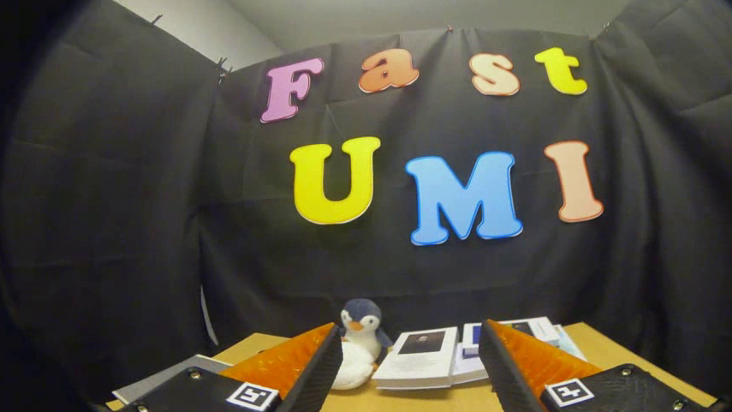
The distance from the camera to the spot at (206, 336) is 38.9 in.
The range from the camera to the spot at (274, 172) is 41.1 in.
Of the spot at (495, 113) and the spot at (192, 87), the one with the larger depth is the spot at (192, 87).
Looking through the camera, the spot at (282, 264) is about 38.9 in away.
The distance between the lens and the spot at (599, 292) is 25.7 in.
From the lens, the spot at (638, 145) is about 23.9 in away.
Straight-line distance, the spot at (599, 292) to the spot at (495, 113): 31.9 in.
